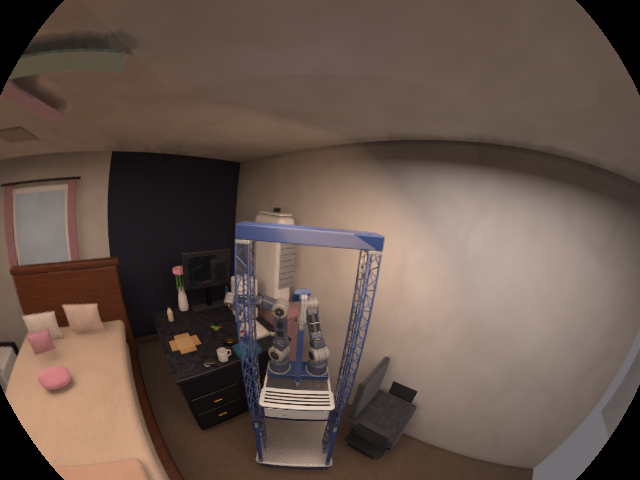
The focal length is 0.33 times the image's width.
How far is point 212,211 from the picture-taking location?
276.5 centimetres

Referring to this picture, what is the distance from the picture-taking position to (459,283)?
3.834 ft

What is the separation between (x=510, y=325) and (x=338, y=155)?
1895 millimetres

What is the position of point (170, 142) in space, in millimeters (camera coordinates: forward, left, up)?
(1615, 1519, 991)

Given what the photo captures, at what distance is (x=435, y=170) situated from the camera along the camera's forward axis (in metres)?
1.230

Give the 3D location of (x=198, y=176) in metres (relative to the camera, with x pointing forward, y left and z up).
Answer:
(2.492, 1.671, 0.873)

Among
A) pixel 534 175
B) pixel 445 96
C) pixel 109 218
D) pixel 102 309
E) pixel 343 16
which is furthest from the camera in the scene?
pixel 109 218

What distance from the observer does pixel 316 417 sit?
960 mm

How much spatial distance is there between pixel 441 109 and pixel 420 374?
1.824 meters

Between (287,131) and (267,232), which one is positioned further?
(287,131)

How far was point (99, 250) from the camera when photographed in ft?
5.180

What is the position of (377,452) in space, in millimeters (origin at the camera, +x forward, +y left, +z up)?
(1125, -501, -1851)

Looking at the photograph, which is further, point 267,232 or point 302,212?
point 302,212

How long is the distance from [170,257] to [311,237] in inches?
101.64

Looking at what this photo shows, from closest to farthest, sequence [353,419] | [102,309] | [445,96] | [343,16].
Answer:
[343,16] → [445,96] → [353,419] → [102,309]

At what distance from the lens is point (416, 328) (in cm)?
137.6

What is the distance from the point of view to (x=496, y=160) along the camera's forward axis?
93.7 cm

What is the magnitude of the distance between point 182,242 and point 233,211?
2.997ft

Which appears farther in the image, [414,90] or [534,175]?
[534,175]

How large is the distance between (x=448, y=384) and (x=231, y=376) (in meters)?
1.746

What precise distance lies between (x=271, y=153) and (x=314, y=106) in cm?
141.4

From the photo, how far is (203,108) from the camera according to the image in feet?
3.216

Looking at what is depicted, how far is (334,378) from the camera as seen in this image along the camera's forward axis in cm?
194.5
